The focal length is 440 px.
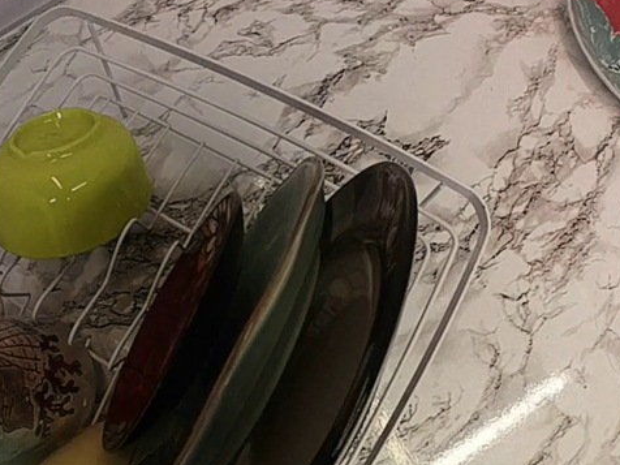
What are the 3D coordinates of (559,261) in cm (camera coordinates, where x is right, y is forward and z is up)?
(21.7, 34.0, -2.1)

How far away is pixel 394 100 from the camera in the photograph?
0.359 meters

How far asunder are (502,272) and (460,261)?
0.127 feet

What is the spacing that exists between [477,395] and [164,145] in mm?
316

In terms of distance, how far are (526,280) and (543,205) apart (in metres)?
0.071

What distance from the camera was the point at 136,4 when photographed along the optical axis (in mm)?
366

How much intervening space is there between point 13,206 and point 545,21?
0.513m

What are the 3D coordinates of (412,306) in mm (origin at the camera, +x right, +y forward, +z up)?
(77, 322, -55)

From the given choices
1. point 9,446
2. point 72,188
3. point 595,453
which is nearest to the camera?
point 9,446

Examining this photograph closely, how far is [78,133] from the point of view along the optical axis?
0.758ft

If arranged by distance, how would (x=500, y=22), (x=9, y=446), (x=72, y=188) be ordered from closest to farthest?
(x=9, y=446) < (x=72, y=188) < (x=500, y=22)

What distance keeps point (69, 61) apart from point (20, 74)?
5.5cm

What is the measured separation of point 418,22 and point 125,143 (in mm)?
292

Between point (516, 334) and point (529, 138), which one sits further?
point (529, 138)

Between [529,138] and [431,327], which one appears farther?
[529,138]

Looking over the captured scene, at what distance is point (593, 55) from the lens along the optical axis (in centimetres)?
37.6

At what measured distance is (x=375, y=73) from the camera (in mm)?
364

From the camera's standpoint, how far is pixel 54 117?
0.236 meters

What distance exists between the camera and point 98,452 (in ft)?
0.669

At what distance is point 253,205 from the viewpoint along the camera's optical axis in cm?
32.7

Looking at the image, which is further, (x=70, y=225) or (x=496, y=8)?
(x=496, y=8)

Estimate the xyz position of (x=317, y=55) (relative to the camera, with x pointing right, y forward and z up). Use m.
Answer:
(0.006, 0.363, 0.155)

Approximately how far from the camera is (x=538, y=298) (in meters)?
0.331
